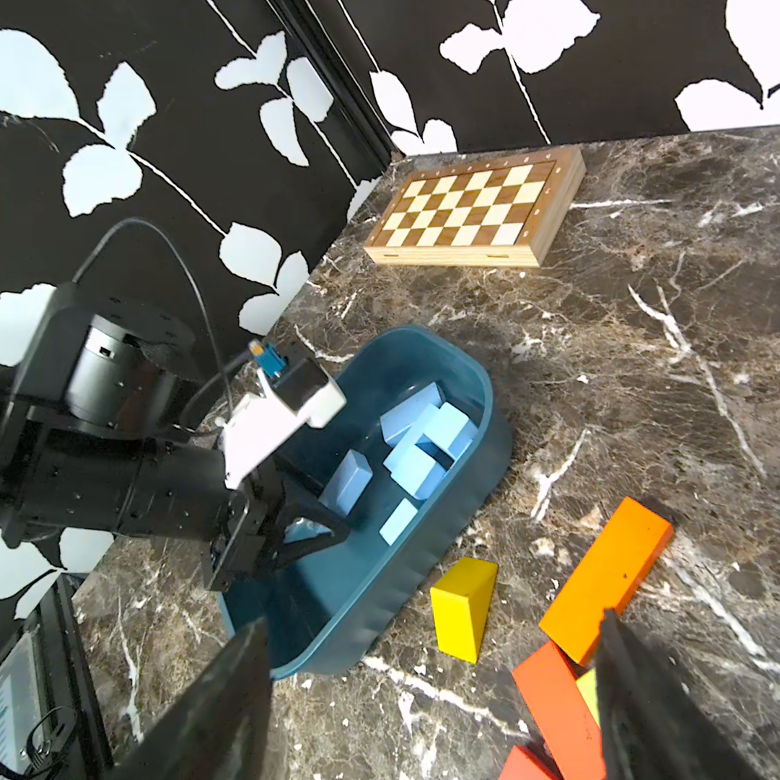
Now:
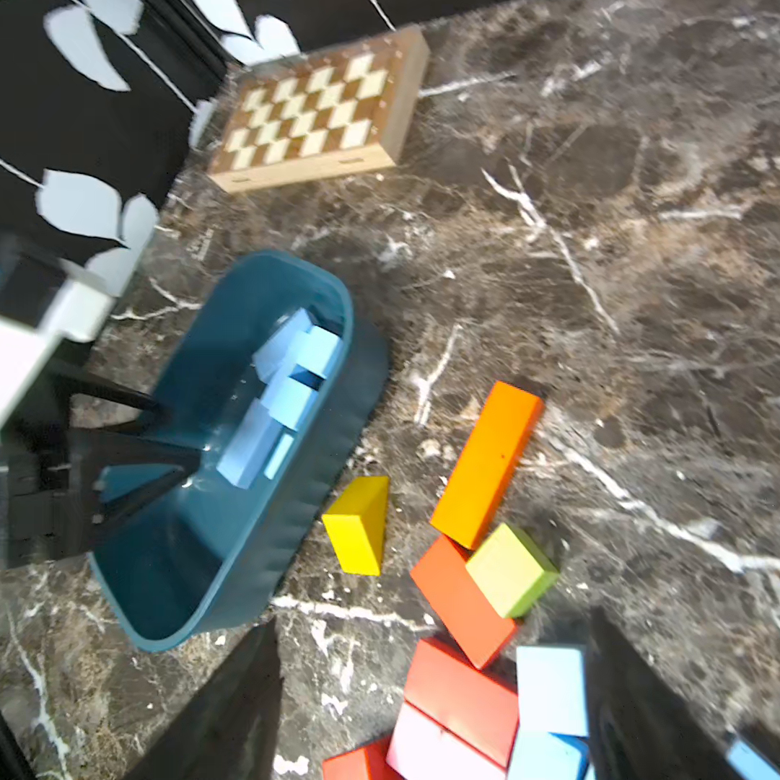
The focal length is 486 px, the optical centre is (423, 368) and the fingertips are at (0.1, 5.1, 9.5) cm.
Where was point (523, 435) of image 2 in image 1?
[649, 559]
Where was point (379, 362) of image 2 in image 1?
[504, 450]
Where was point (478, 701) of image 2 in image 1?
out of view
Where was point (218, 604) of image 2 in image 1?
[322, 652]
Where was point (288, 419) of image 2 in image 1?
[409, 486]
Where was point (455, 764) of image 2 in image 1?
out of view
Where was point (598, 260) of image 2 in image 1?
[747, 396]
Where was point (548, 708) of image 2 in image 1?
out of view
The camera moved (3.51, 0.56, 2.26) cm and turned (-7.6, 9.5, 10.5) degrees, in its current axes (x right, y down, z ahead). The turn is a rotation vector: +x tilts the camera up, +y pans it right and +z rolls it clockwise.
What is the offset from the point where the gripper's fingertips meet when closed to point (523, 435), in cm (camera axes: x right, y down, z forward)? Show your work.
Same point in image 1: (649, 559)
Lens distortion: small
Corrected for the turn = (649, 559) rotated by (7.6, -9.5, -10.5) degrees = (573, 446)
Parallax in x = 573 − 523 = 50 px
Pixels from centre = 573 − 423 = 150 px
Depth = (focal length × move right − pixels from centre × move ahead) ÷ parallax = (486 × 3.51 − 150 × 2.26) ÷ 50 = (1705.86 − 339) ÷ 50 = 1366.86 ÷ 50 = 27.3 cm
Right of the camera ≈ 5.7 cm
Down from the camera ≈ 3.5 cm
From the fingertips = (right, down, depth) − fingertips = (5.7, 3.5, 27.3) − (0.1, 5.1, 9.5) = (5.6, -1.6, 17.8) cm
If I closed now, would that point be between the fingertips? no
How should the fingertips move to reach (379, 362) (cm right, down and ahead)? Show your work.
Same point in image 1: (504, 450)
Lens distortion: small
Corrected for the turn = (504, 450) rotated by (7.6, -9.5, -10.5) degrees = (430, 376)
Parallax in x = 430 − 379 = 51 px
Pixels from centre = 430 − 423 = 7 px
Depth = (focal length × move right − pixels from centre × move ahead) ÷ parallax = (486 × 3.51 − 7 × 2.26) ÷ 51 = (1705.86 − 15.82) ÷ 51 = 1690.04 ÷ 51 = 33.1 cm
Right of the camera = (x − centre x) × depth ÷ focal length = (379 − 423) × 33.1 ÷ 486 = -3.0 cm
Down from the camera = (y − centre y) × depth ÷ focal length = (362 − 368) × 33.1 ÷ 486 = -0.4 cm
From the fingertips = (right, down, depth) − fingertips = (-3.0, -0.4, 33.1) − (0.1, 5.1, 9.5) = (-3.1, -5.5, 23.6) cm
If I closed now, would that point be between the fingertips? no
